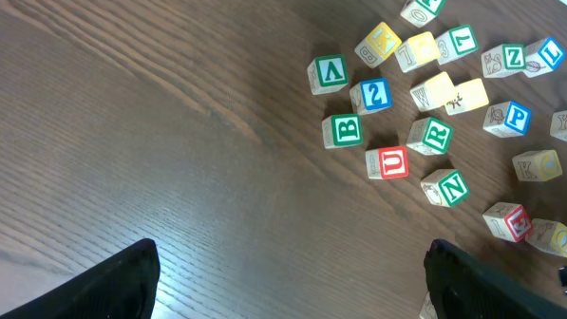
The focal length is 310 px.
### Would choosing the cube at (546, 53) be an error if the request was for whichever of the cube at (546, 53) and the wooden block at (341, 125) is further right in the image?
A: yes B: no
B

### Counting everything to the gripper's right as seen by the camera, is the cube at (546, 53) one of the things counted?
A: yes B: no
A

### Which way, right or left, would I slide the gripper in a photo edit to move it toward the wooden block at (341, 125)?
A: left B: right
B

